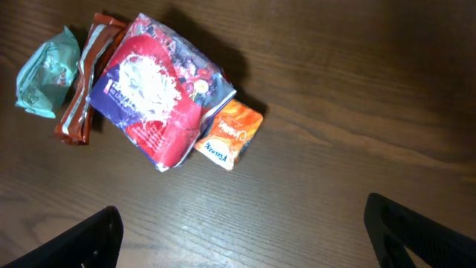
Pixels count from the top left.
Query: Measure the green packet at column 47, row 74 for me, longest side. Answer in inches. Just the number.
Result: 4.7
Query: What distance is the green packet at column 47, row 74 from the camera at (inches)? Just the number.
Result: 11.9
